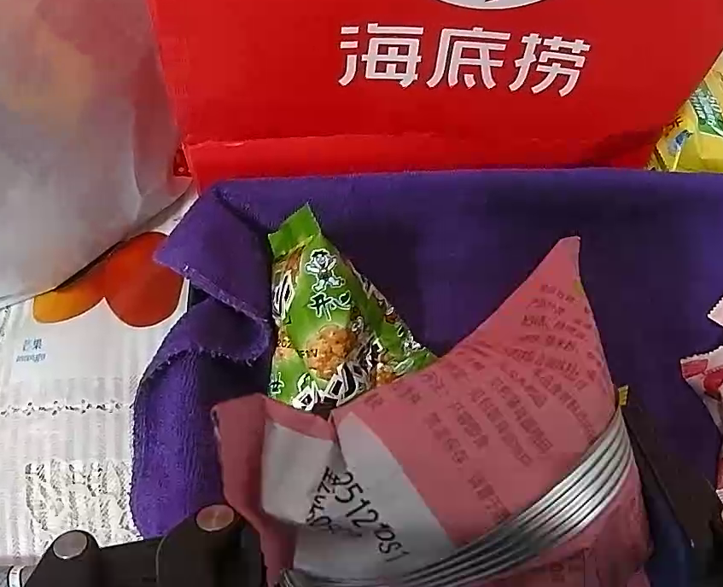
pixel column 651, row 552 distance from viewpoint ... 8 centimetres.
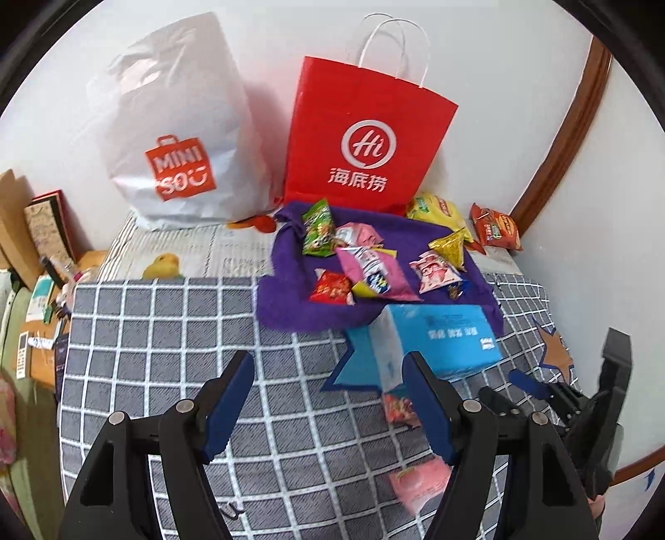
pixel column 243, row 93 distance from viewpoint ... 25 centimetres.
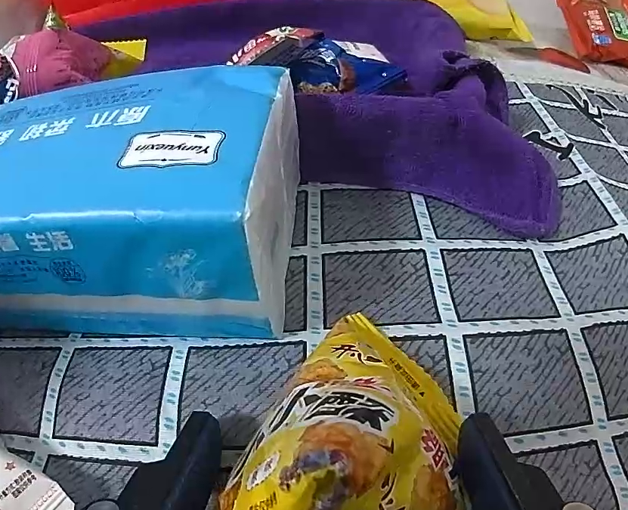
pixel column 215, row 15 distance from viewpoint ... 33 centimetres.
